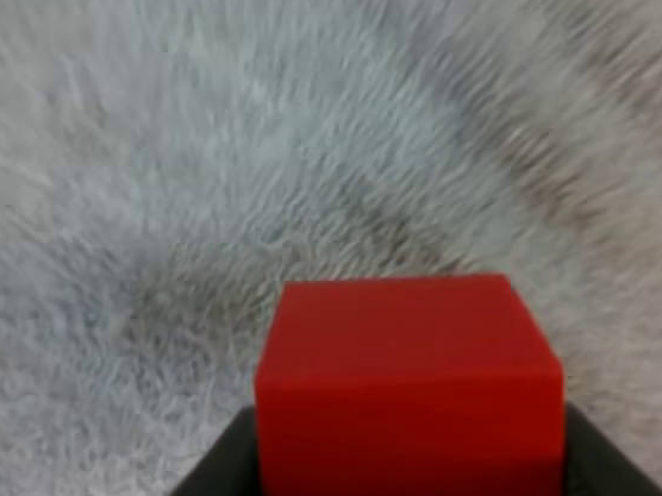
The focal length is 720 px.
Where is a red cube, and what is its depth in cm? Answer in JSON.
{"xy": [410, 393], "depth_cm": 8.8}
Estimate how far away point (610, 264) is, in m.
0.172
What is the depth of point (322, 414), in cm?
8.8
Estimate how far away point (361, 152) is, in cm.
16.3
